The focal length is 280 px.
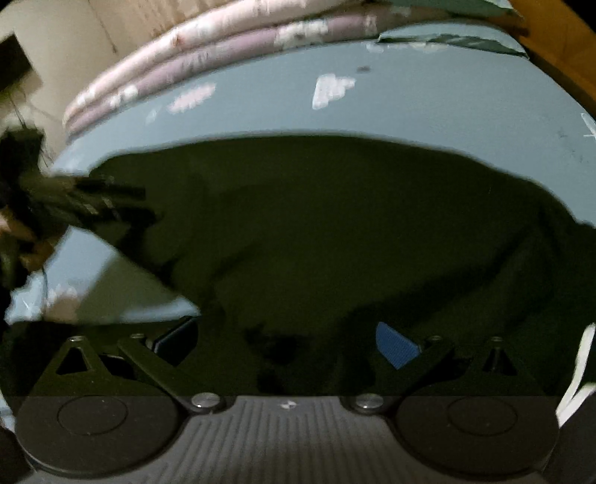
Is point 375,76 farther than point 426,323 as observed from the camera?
Yes

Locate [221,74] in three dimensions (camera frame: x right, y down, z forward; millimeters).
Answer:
(-203, -534, 669)

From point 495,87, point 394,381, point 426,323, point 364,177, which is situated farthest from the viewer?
point 495,87

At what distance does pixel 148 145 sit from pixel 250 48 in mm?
462

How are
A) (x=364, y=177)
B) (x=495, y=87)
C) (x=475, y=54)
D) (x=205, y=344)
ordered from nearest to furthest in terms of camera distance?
(x=205, y=344)
(x=364, y=177)
(x=495, y=87)
(x=475, y=54)

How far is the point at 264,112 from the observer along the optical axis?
1.341ft

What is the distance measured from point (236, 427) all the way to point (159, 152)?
19.89 inches

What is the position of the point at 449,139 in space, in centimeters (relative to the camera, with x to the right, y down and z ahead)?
(18.7, -13.8, 26.8)

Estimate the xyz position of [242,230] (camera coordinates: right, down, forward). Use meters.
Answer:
(-0.046, -0.025, 0.263)

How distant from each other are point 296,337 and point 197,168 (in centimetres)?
28.1

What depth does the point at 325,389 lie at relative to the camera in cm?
15.7

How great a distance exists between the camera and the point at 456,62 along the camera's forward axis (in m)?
0.39

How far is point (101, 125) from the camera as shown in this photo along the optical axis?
2.882ft

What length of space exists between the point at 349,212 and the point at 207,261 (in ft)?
0.45

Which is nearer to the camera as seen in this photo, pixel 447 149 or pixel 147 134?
pixel 447 149

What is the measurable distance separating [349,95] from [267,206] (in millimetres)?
257

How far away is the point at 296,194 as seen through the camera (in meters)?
0.27

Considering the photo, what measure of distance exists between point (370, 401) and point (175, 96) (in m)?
0.86

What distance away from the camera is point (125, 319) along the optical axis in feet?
0.83

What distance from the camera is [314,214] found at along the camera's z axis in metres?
0.25

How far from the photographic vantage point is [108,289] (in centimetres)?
28.8

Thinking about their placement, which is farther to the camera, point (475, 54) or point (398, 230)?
point (475, 54)

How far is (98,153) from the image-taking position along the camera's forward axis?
0.63 m
